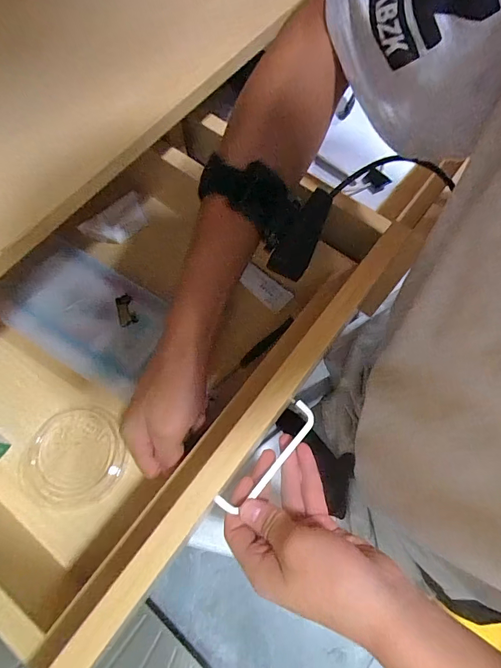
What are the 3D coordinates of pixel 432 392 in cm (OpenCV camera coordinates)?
(12.9, 4.1, 26.9)

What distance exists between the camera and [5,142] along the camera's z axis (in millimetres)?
512

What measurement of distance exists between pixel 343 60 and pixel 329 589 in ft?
1.091

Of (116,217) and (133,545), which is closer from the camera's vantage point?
(133,545)

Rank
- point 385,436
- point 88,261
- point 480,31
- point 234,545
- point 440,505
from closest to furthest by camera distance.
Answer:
1. point 480,31
2. point 440,505
3. point 234,545
4. point 385,436
5. point 88,261

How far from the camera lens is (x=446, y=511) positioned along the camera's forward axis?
0.237 m

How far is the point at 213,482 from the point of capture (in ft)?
0.742

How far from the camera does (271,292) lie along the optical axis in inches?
15.76

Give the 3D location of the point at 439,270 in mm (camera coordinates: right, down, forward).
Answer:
(127, -43, 254)

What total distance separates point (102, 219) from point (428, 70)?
34.1 cm

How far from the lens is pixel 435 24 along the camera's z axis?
8.08 inches

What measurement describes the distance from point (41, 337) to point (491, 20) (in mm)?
410

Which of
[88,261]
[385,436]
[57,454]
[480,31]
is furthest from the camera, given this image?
[88,261]

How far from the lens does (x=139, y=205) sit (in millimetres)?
444

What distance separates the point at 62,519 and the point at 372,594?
255 mm

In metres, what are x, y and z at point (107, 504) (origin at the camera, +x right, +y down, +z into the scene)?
(-0.125, 0.148, 0.331)

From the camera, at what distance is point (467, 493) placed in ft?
0.749

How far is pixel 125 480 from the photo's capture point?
33.8 cm

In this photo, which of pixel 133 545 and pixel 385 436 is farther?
pixel 385 436

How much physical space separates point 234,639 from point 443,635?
2.490ft

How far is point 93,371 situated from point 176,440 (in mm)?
151

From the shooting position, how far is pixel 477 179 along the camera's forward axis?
22.3 centimetres
